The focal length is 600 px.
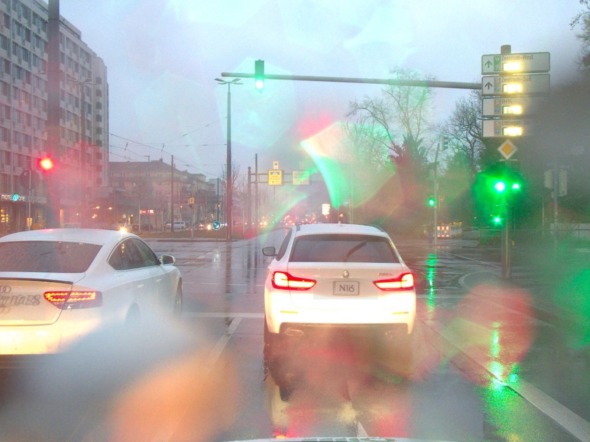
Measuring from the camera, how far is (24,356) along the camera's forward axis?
5004 mm

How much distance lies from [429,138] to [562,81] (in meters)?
3.76

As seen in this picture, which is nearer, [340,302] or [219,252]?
[340,302]

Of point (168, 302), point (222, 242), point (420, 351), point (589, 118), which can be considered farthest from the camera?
point (222, 242)

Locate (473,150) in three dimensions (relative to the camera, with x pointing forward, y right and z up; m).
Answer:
(16.38, 4.96, 1.89)

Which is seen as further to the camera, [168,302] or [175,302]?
[175,302]

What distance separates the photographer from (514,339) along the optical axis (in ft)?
25.6

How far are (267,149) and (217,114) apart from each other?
6.86 meters

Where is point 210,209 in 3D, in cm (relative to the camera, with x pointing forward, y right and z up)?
(4913, -693, 90)

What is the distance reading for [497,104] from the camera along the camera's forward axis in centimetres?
1611

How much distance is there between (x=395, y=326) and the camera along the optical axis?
644 centimetres

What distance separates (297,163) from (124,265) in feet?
210

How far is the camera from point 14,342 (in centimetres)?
504

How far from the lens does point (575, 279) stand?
609 inches

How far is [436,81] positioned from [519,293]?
658cm

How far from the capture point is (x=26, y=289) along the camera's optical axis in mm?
5151

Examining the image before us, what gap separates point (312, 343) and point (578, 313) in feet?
17.3

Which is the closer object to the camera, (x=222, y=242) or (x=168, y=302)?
(x=168, y=302)

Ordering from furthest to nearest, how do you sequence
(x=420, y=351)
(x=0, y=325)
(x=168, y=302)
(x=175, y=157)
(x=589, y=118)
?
(x=175, y=157), (x=589, y=118), (x=168, y=302), (x=420, y=351), (x=0, y=325)

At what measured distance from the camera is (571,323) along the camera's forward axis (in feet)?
29.8

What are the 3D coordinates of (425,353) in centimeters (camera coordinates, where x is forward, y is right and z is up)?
(632, 140, -135)

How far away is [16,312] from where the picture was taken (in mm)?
5110

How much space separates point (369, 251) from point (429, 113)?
437 inches
